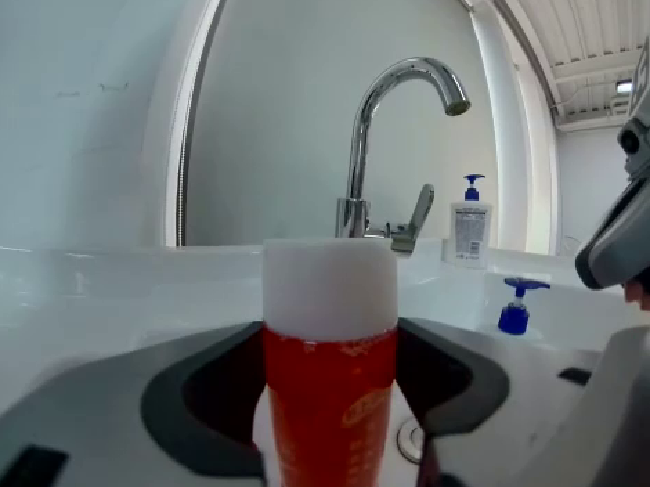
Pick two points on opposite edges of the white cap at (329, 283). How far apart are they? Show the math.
Physical size ≈ 3.4 cm
Edge pixels: (329, 238), (329, 341)
Apparent size = 341 − 238 = 103 px
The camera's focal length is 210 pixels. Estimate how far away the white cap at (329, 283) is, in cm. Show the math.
Distance from the camera = focal length × physical size / apparent size = 210 × 3.4 / 103 = 6.9 cm
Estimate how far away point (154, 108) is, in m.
0.204
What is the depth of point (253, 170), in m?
0.390
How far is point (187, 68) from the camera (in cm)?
29.4
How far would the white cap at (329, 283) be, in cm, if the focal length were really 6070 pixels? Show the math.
Distance from the camera = focal length × physical size / apparent size = 6070 × 3.4 / 103 = 200.4 cm
